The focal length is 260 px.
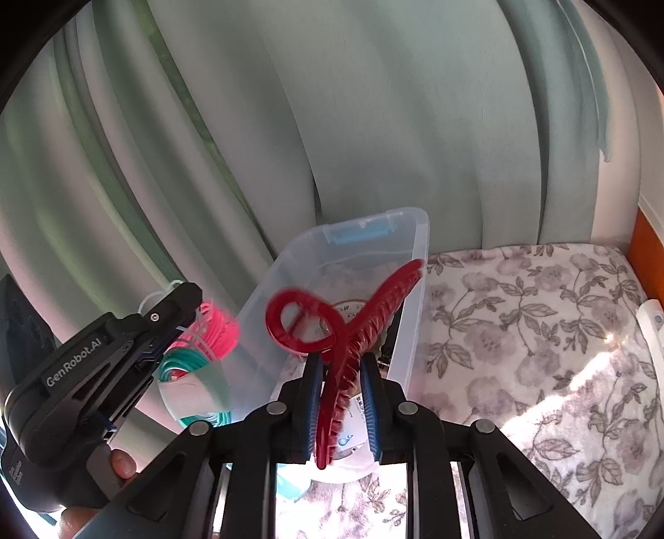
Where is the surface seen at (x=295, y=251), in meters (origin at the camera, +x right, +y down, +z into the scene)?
(-0.062, -0.062, 0.377)

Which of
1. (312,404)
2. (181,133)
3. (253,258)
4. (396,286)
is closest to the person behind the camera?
(312,404)

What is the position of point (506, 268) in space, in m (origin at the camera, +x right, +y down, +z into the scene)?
(0.289, -0.041, 0.362)

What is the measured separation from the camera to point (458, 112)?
0.799 feet

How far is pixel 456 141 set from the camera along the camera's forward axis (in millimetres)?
281

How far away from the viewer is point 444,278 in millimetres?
414

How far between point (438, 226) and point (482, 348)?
0.218 metres

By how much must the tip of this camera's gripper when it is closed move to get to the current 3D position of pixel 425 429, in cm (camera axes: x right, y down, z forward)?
(2.6, 0.5, -6.3)

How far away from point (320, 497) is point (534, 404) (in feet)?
0.903

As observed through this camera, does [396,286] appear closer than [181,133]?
Yes

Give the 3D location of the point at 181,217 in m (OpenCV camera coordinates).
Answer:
(-0.241, -0.115, 0.331)

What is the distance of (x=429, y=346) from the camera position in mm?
335

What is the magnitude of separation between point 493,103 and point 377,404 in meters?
0.344

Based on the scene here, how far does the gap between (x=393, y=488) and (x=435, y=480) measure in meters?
0.242

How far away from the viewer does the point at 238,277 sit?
0.433 meters

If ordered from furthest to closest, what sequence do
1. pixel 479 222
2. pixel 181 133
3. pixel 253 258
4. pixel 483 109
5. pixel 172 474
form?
pixel 253 258 → pixel 479 222 → pixel 181 133 → pixel 483 109 → pixel 172 474

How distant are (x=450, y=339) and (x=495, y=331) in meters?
0.068

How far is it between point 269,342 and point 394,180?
0.971 ft

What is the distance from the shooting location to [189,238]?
0.313m

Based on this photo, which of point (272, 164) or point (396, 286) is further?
point (272, 164)

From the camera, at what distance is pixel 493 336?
0.297 meters

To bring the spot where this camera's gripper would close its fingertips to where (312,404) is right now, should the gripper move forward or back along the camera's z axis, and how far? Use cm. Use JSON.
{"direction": "back", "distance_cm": 4.4}

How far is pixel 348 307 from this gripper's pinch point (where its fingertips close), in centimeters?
25.7

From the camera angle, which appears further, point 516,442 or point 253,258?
point 253,258

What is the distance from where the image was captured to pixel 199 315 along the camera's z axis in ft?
0.502

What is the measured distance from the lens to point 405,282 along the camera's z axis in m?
0.150

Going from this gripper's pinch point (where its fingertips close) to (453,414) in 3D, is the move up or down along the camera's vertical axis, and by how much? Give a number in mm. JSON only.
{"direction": "down", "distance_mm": 107}
